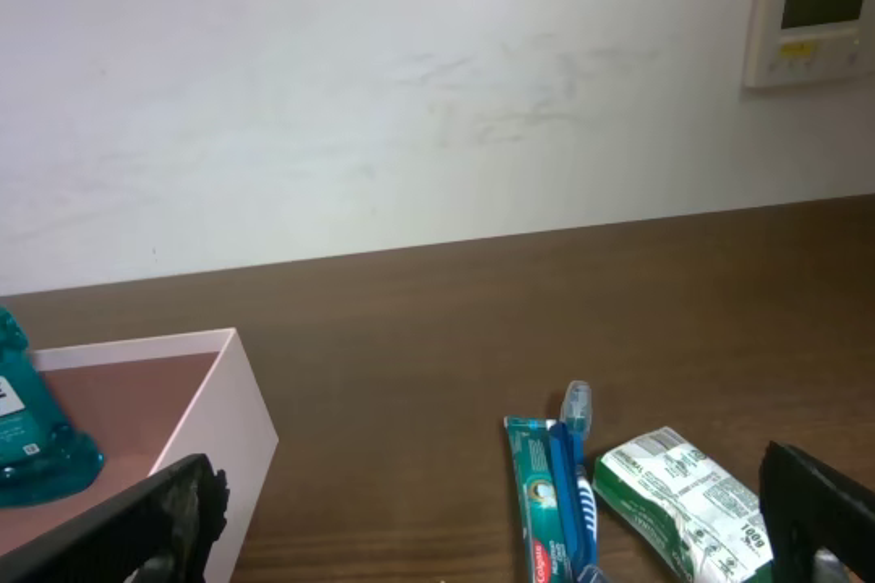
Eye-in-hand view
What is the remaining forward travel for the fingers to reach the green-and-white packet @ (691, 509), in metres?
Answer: Around 0.110 m to go.
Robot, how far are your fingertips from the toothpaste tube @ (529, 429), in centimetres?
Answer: About 24.6 cm.
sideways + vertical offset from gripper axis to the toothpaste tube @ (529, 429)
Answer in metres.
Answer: The alignment correction needed for the toothpaste tube @ (529, 429) in the gripper's own frame is 0.037 m right and 0.147 m down.
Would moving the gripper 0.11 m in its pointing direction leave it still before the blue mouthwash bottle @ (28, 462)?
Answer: Yes
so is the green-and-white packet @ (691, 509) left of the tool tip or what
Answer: No
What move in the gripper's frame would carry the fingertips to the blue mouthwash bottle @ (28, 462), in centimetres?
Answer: In the end effector's frame, the offset from the fingertips to the blue mouthwash bottle @ (28, 462) is 26.4 cm left, 15.2 cm down and 16.6 cm forward.
